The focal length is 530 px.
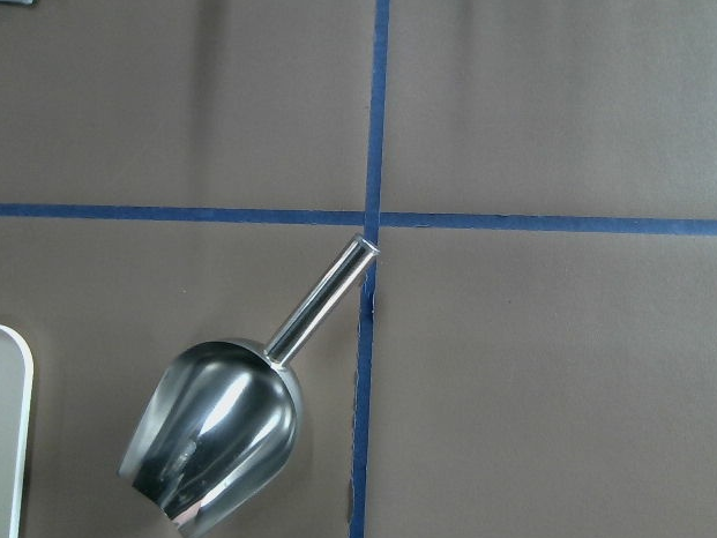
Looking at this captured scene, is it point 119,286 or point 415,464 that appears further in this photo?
point 119,286

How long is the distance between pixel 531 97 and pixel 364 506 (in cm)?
30.0

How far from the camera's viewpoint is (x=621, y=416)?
1.128ft

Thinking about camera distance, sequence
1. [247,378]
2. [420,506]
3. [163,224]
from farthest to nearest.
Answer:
[163,224] > [420,506] > [247,378]

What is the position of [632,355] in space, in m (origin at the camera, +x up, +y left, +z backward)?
(-0.056, -0.178, -0.346)

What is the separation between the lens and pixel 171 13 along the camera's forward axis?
0.404m

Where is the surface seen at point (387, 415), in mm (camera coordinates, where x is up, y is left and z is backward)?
(-99, -20, -363)

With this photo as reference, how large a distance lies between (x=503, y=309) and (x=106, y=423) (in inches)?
11.54

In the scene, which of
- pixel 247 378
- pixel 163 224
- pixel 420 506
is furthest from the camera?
pixel 163 224

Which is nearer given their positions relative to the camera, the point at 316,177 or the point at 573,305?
the point at 573,305

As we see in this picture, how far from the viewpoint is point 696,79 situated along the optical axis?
0.351 metres

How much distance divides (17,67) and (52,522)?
34.5 cm

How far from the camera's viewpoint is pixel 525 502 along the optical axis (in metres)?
0.348

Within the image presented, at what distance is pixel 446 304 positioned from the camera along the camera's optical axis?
36.3 centimetres

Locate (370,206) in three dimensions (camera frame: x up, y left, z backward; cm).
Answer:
(4.4, -0.8, -37.4)

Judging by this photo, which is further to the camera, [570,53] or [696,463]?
[570,53]

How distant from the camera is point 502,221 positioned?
0.362m

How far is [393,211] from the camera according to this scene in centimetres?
37.2

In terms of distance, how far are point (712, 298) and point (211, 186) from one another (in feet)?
1.142

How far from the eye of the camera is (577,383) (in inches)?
13.73

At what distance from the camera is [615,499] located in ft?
1.118

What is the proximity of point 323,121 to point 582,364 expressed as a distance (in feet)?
0.796

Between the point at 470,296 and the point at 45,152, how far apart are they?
336 mm
